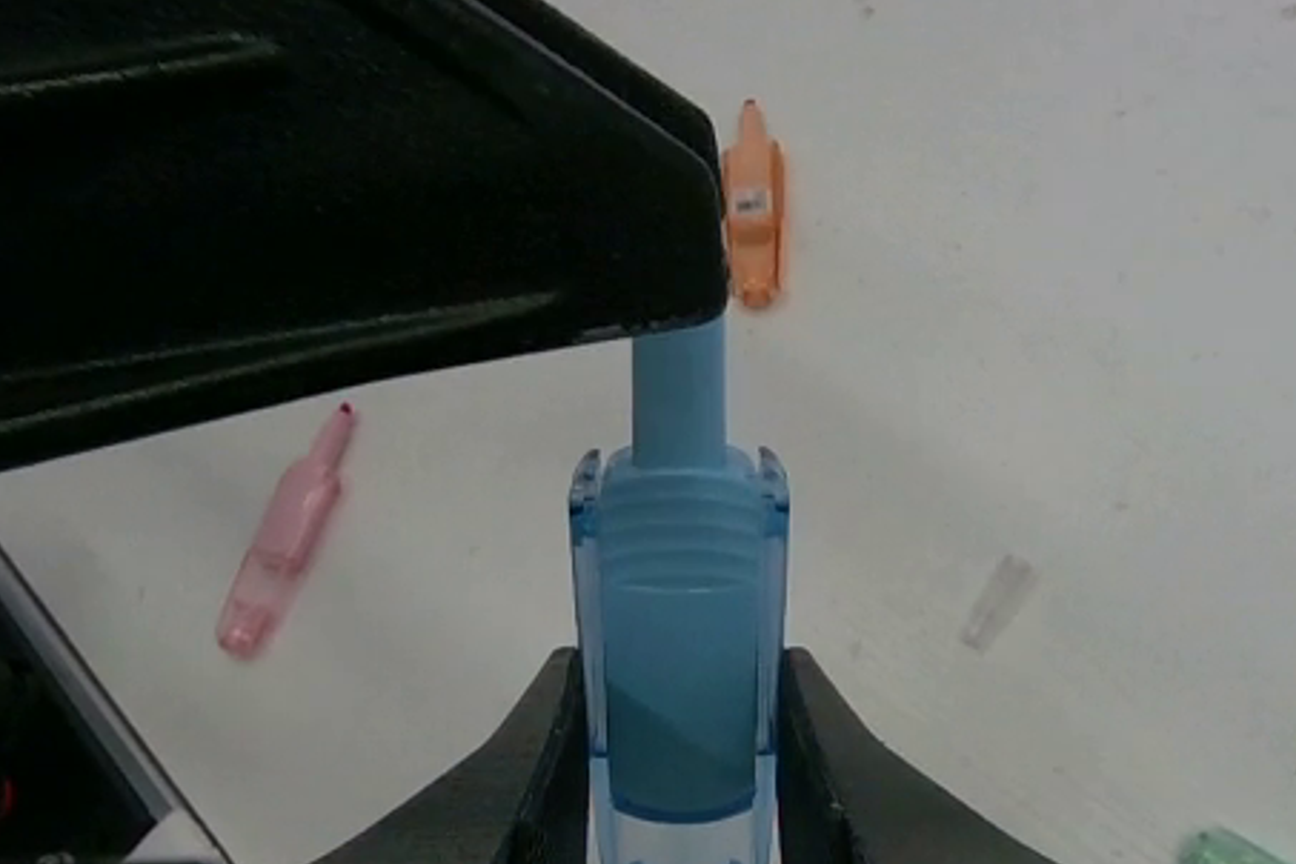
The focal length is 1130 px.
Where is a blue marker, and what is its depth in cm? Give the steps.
Position in the image: (679, 522)
Edge pixels: (585, 663), (776, 663)
Span in the image = 776 - 585 = 191 px
True span ≈ 2.3 cm
Depth = focal length × true span / span in the image = 1130 × 2.3 / 191 = 13.6 cm
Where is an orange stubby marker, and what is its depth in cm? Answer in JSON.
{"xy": [753, 158], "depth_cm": 48.7}
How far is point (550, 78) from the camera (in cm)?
8.0
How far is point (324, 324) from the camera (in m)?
0.084
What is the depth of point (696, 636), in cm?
13.2
